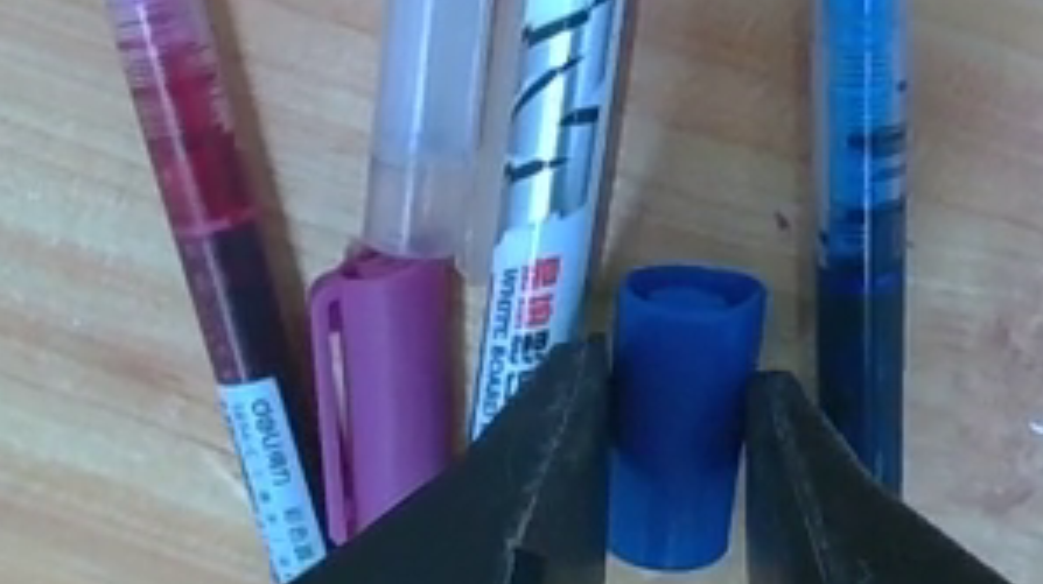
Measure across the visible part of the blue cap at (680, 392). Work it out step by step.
Real span ≈ 3.3 cm
Opposite edges: (661, 569), (695, 267)
Span in the image = sqrt((695 - 661)^2 + (569 - 267)^2) = 304 px
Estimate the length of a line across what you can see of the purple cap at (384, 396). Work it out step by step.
Real span ≈ 1.5 cm
Opposite edges: (316, 396), (449, 396)
Span in the image = 449 - 316 = 133 px
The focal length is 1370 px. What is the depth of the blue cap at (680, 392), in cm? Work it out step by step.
Distance from the camera = focal length * real span / span in the image = 1370 * 3.3 / 304 = 14.9 cm
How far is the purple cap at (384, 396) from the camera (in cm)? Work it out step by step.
Distance from the camera = focal length * real span / span in the image = 1370 * 1.5 / 133 = 15.5 cm
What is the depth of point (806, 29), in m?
0.146
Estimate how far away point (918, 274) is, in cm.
15.3
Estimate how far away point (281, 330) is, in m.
0.158
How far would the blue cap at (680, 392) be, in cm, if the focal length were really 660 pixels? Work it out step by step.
Distance from the camera = focal length * real span / span in the image = 660 * 3.3 / 304 = 7.2 cm
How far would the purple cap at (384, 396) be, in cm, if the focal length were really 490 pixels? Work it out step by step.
Distance from the camera = focal length * real span / span in the image = 490 * 1.5 / 133 = 5.5 cm
